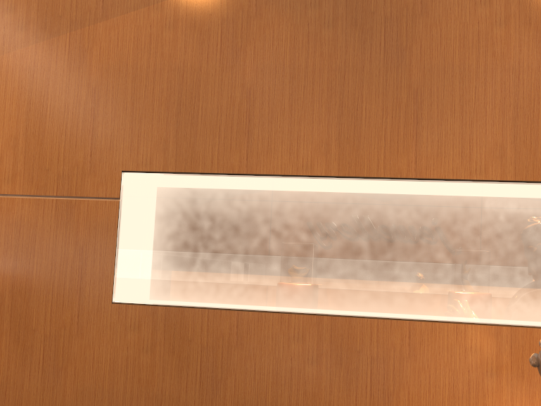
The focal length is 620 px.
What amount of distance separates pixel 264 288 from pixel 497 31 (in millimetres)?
1008

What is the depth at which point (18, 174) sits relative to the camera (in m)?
2.03

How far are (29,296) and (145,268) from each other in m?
0.38

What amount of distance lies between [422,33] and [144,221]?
3.30 feet

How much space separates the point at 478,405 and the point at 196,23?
4.61 ft

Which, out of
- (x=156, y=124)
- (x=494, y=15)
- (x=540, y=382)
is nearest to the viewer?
(x=540, y=382)

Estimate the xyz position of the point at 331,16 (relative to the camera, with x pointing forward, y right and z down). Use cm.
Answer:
(190, 18, -56)

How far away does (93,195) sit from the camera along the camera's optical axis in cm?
197

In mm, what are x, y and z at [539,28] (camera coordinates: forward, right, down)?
(1772, 770, -500)

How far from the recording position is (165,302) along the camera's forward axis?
6.19ft

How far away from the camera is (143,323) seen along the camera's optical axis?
1.89m

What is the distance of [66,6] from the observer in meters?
2.07

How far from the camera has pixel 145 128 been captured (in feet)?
6.45

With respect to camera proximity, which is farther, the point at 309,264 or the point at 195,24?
the point at 195,24

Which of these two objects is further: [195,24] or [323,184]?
[195,24]

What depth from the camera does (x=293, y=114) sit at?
188cm

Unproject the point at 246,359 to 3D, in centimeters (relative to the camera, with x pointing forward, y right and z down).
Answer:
(181, -7, 46)

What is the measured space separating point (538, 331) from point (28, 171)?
161 centimetres

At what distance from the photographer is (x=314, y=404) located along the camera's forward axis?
1.76 meters

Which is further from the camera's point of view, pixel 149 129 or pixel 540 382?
pixel 149 129

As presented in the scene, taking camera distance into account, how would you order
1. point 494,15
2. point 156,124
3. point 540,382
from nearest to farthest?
point 540,382 → point 494,15 → point 156,124

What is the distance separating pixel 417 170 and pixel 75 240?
1.06 meters

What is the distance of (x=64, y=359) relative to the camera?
1.92m
